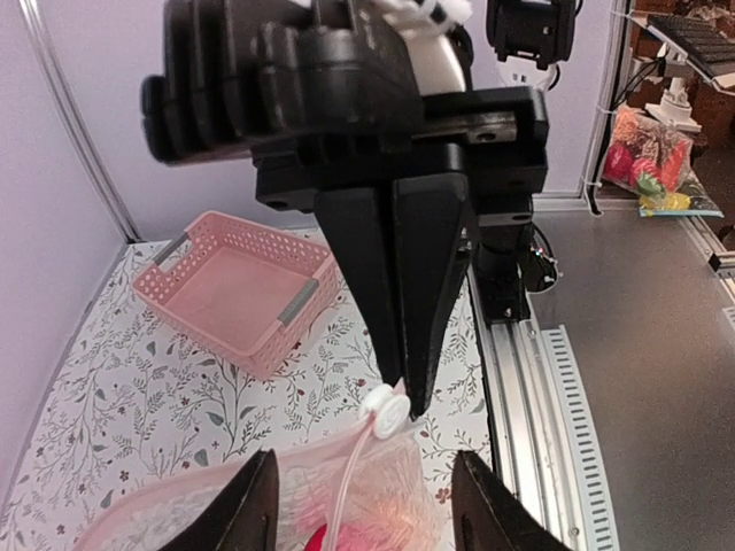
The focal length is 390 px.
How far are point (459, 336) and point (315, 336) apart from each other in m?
0.20

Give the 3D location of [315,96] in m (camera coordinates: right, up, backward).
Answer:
(-0.005, 0.019, -0.041)

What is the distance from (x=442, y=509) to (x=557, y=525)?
0.432 ft

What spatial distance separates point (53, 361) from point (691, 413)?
3.395 feet

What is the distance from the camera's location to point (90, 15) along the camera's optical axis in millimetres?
479

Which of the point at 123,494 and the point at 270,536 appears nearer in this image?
the point at 270,536

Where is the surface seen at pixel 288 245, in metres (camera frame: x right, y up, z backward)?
(-0.119, 0.040, -0.612)

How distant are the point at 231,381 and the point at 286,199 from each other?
0.45m

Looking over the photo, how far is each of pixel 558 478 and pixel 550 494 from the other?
22 millimetres

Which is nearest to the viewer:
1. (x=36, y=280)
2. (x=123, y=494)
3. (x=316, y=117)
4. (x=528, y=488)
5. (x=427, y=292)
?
(x=316, y=117)

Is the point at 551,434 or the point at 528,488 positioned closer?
the point at 528,488

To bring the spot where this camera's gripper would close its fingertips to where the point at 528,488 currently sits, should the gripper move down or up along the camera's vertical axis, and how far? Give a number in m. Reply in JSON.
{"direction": "down", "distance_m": 0.192}

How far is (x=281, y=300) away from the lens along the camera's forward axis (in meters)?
0.61

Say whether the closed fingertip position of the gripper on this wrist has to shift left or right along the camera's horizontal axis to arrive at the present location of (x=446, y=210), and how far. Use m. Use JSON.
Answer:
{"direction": "right", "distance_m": 0.023}

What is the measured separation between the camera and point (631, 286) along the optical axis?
54.3 centimetres

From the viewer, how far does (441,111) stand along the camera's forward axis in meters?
0.11

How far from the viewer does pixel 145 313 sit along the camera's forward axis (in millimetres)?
623

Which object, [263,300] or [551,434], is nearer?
[551,434]

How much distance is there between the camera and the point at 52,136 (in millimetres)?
568

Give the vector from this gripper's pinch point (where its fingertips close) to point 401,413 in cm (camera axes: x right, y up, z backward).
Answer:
(1.2, 0.5, -2.7)

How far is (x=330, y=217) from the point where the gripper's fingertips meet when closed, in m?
0.07

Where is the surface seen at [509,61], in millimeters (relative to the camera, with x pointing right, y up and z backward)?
(157, 225, -362)

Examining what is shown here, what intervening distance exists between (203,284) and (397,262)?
615 millimetres

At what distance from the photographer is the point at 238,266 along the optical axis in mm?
676

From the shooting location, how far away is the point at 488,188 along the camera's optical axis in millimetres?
138

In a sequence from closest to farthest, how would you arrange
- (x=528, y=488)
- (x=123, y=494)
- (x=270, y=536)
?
1. (x=270, y=536)
2. (x=528, y=488)
3. (x=123, y=494)

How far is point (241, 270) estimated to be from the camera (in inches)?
26.23
